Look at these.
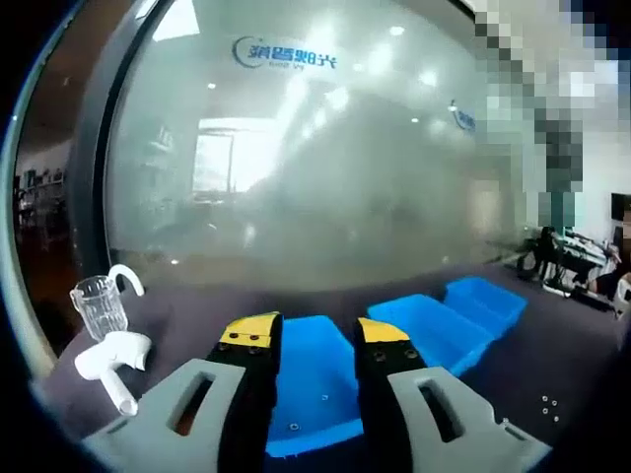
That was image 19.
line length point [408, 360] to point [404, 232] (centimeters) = 49.2
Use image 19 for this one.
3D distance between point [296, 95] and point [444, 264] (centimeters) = 64.6
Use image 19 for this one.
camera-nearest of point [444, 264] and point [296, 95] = point [296, 95]
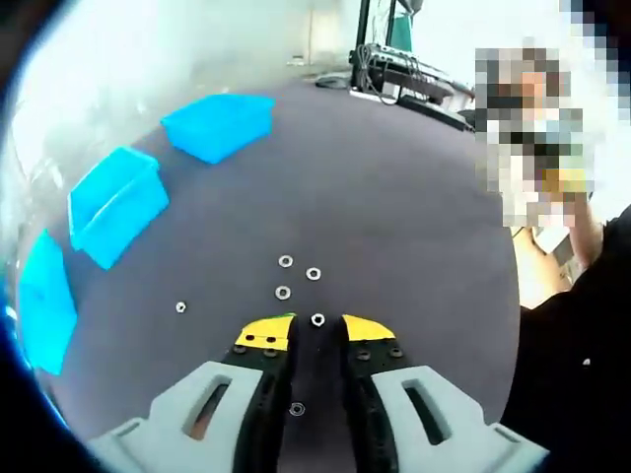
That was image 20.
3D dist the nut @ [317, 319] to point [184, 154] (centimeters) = 29.9
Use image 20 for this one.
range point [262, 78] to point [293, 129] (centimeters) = 46.7
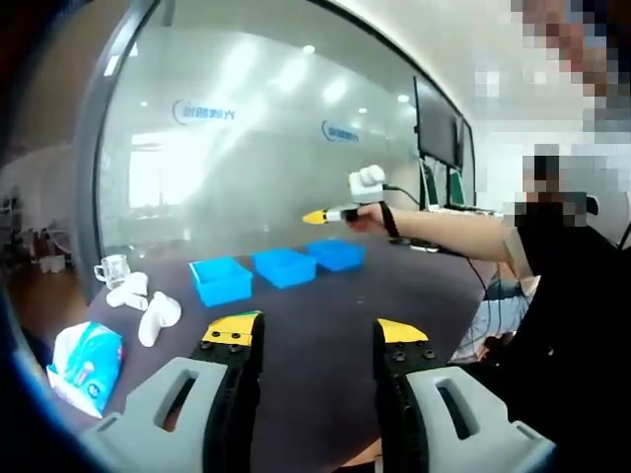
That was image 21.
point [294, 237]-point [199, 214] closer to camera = point [199, 214]
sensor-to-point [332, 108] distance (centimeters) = 89.4
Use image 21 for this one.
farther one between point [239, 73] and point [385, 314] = point [239, 73]
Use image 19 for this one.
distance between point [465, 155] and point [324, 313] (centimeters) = 64.3
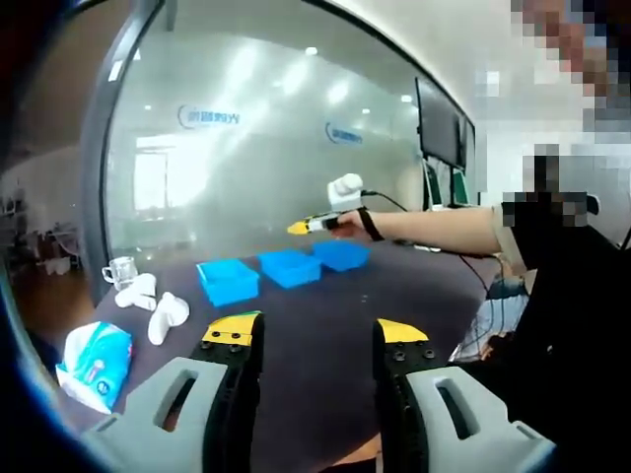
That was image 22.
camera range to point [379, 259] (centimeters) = 69.7
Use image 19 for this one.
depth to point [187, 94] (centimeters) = 31.9
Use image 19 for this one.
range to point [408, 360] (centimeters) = 6.5
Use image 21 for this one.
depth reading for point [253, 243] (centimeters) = 76.2
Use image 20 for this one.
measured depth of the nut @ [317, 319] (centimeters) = 12.9
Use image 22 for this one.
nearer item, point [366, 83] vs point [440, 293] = point [440, 293]
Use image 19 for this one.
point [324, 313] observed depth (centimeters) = 36.2
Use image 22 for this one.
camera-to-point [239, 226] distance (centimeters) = 72.4
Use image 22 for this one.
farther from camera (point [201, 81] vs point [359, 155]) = point [359, 155]
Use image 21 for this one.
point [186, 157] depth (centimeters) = 56.1
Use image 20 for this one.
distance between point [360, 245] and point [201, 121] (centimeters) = 34.0
